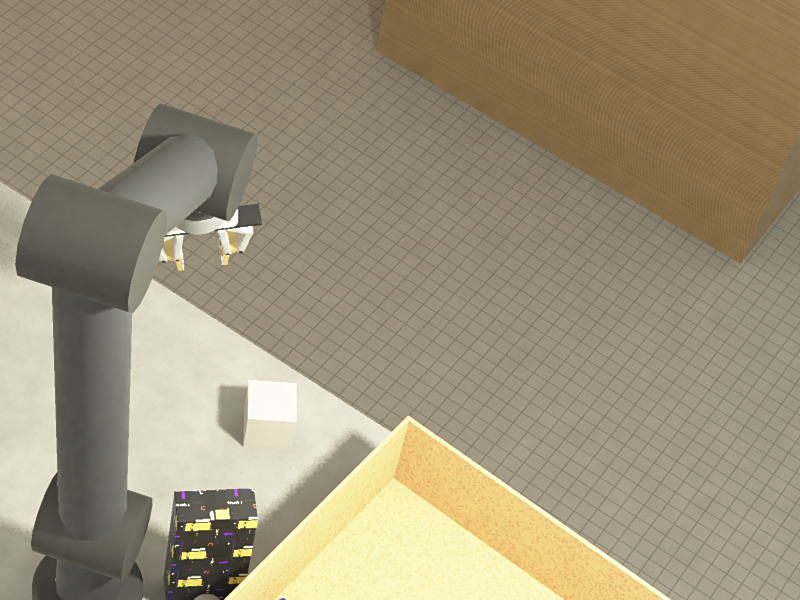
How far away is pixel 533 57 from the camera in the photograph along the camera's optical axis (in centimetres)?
396.3

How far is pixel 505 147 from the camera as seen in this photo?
13.418 ft

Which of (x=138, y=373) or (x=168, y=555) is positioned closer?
(x=168, y=555)

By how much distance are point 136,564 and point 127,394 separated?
0.412m

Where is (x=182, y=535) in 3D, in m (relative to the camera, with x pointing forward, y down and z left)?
(2.148, 0.250, 0.231)

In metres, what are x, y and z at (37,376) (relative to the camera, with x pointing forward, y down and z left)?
(2.434, 0.092, 0.436)

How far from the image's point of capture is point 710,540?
354.7 centimetres

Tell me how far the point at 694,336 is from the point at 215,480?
1666mm

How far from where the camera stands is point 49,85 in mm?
4002

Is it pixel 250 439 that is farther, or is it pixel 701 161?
pixel 701 161

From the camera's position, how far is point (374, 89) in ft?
13.576

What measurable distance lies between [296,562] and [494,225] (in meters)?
1.759

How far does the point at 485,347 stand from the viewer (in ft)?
12.294

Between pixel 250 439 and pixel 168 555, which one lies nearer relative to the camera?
pixel 168 555

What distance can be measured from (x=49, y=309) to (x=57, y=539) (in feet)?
1.570

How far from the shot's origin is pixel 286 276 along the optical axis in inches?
148.89

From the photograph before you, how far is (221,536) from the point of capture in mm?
2162

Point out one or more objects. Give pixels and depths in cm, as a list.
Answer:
- cube (269,415): 237.9 cm
